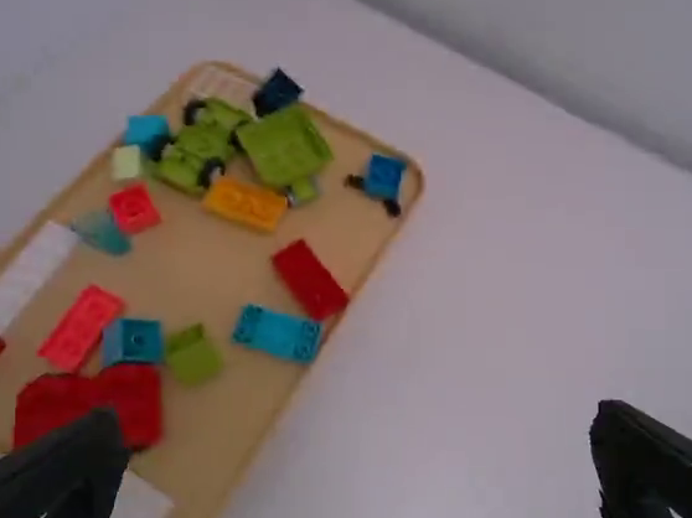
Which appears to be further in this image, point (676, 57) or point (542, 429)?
point (676, 57)

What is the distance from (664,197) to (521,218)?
0.157m

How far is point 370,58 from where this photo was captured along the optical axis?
524mm

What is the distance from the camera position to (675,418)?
0.384m

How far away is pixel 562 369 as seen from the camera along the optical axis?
0.396 metres

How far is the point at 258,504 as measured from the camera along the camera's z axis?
343 mm

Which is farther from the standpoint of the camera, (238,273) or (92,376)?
(238,273)

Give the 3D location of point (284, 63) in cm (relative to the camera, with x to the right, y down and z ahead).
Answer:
(-6.5, -20.8, 51.3)

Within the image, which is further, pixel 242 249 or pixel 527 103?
pixel 527 103

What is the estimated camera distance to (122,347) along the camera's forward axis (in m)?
0.349

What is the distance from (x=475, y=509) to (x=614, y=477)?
11.93 inches

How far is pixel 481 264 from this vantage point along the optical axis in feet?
1.412

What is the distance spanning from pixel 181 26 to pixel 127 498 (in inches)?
18.19

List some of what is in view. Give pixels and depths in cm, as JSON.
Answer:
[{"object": "tray", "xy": [217, 276], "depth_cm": 40.8}, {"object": "orange brick", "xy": [246, 205], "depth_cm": 41.6}]

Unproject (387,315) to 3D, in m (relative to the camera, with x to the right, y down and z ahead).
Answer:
(0.035, 0.047, 0.406)

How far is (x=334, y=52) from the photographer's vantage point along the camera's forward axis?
524 millimetres

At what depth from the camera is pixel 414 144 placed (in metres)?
0.480

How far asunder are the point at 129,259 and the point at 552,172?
0.404 meters
